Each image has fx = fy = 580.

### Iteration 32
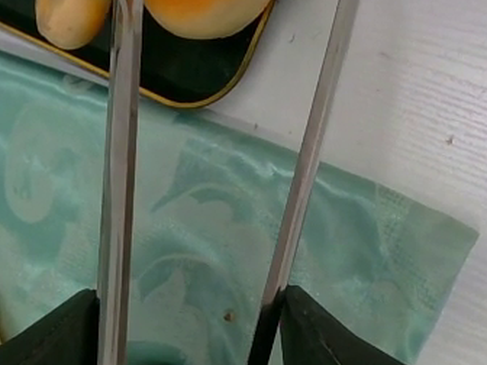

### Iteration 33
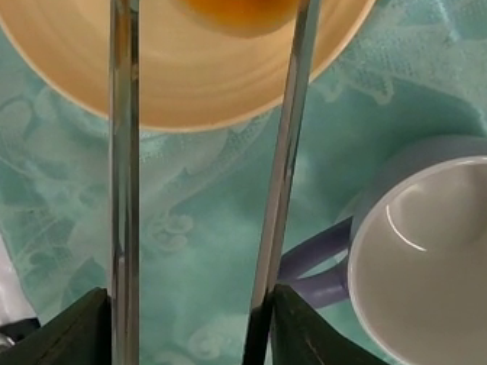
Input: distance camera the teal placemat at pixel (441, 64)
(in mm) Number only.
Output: 271
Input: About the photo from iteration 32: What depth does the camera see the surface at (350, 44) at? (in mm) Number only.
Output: 261
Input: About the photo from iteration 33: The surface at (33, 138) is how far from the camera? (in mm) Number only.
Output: 312
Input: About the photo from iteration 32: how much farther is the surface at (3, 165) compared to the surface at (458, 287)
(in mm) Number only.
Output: 84
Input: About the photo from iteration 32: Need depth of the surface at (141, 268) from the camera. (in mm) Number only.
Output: 296
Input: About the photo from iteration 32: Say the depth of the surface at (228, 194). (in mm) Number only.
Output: 274
